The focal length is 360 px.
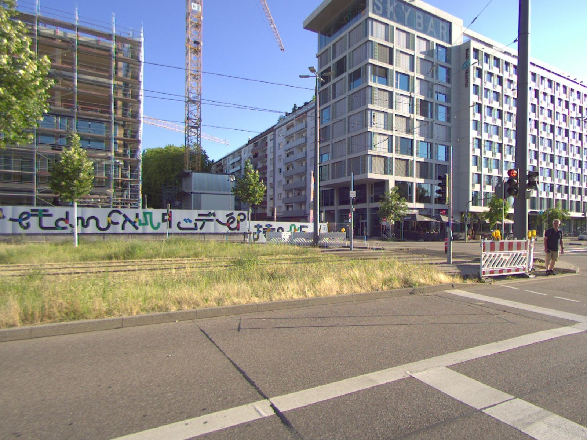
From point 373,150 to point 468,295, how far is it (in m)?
44.9

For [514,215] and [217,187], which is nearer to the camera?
[514,215]

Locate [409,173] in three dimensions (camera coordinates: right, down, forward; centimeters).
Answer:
(1775, -673, 5377)

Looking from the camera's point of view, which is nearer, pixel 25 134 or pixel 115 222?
pixel 25 134

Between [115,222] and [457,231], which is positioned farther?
[457,231]

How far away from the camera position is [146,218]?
3240 centimetres

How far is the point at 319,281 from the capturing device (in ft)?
25.2

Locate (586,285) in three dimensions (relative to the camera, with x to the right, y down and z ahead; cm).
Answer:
(736, 157, 856)

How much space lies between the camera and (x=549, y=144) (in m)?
68.8

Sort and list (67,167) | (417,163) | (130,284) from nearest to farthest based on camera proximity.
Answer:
(130,284), (67,167), (417,163)

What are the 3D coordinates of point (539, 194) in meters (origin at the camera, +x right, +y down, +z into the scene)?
(47.95, -4.74, 67.29)

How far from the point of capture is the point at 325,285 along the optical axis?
7.54 metres

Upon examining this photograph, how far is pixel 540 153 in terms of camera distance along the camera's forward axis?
6812 centimetres

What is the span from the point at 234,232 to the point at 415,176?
31611 mm

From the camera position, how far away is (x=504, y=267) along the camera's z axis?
10030 millimetres

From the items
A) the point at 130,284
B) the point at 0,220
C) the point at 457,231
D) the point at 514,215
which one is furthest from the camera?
the point at 457,231

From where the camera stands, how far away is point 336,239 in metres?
26.1

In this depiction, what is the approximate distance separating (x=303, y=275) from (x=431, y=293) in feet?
9.37

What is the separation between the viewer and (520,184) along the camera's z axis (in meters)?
10.8

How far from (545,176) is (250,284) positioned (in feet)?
260

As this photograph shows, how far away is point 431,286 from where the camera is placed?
26.5 feet

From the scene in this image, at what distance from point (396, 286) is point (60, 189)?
63.9 feet

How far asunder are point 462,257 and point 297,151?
63536 millimetres
